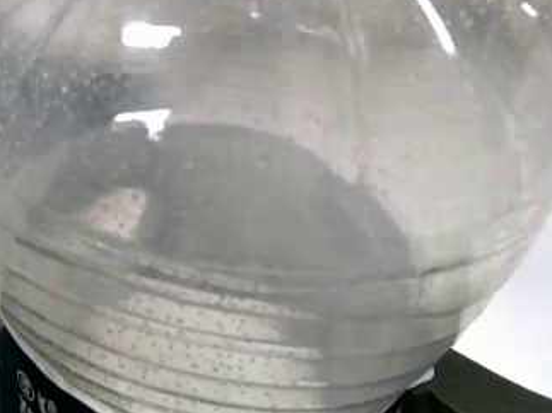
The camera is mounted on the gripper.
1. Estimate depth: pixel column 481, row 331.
0.538 metres
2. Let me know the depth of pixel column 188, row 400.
0.060 metres
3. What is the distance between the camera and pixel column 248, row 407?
0.061 metres
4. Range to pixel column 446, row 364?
0.096 metres
